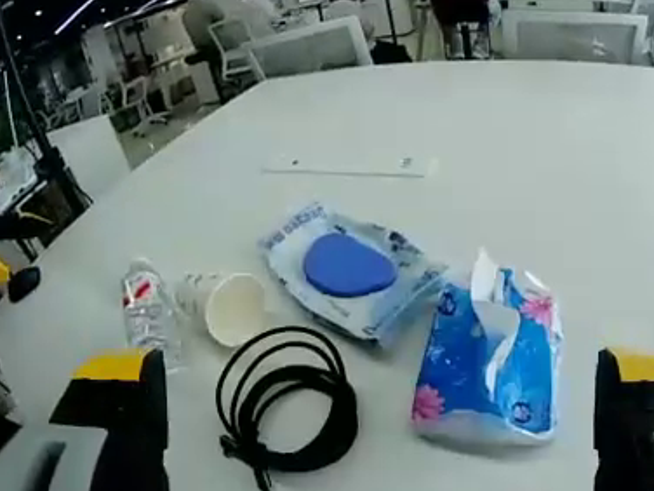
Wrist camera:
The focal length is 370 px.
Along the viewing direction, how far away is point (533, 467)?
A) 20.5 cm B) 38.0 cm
A) 20.5 cm
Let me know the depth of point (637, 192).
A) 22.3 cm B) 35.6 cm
B) 35.6 cm
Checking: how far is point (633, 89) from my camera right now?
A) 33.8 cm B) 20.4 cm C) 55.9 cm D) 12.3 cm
C) 55.9 cm
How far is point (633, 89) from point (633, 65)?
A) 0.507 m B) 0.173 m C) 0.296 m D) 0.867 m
C) 0.296 m
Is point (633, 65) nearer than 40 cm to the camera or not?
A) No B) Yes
A) No
